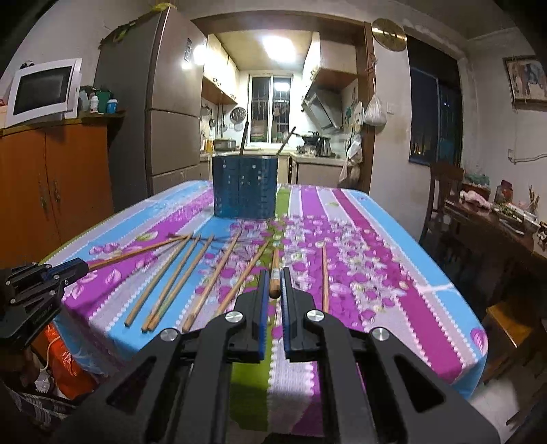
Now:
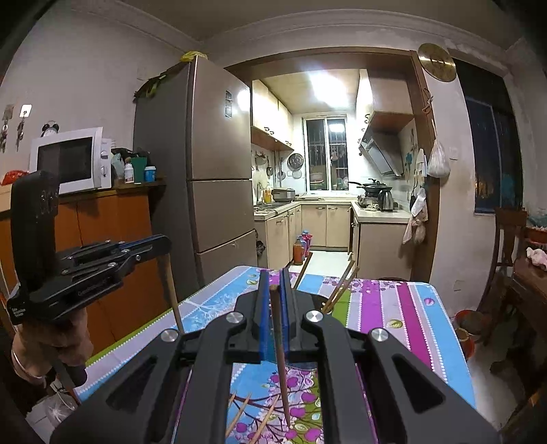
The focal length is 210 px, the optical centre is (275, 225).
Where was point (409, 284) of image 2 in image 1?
[342, 190]
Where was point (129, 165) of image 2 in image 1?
[95, 97]
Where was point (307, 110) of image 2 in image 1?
[255, 67]
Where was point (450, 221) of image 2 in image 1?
[384, 164]
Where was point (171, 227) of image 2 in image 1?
[125, 157]
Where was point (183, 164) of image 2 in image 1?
[143, 97]
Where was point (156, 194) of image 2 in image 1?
[115, 125]
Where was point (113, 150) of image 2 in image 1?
[80, 87]
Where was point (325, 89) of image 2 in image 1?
[275, 48]
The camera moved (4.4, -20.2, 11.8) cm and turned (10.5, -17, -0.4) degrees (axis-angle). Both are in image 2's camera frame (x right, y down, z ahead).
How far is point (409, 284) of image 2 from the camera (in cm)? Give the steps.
Match in image 1: (342, 190)
Lens distortion: too large to triangulate
Depth: about 59.3 cm
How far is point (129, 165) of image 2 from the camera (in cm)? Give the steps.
Match in image 1: (95, 97)
Lens distortion: too large to triangulate
Depth: about 77.0 cm
